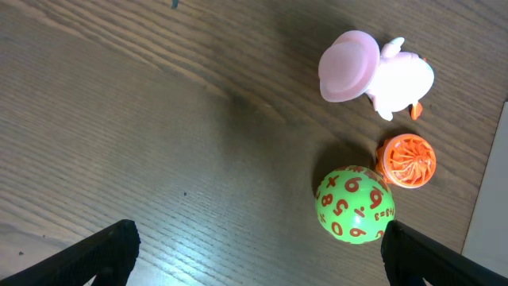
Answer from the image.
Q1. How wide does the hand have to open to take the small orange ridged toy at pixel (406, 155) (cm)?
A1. The small orange ridged toy at pixel (406, 155): about 5.6cm.

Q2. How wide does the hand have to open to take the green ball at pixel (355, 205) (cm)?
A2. The green ball at pixel (355, 205): about 6.0cm.

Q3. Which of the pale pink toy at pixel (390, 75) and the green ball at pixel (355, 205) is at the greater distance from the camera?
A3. It's the pale pink toy.

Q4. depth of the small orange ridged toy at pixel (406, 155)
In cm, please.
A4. 24.4cm.

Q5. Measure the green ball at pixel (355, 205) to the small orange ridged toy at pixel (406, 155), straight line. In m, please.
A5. Estimated: 0.089m.

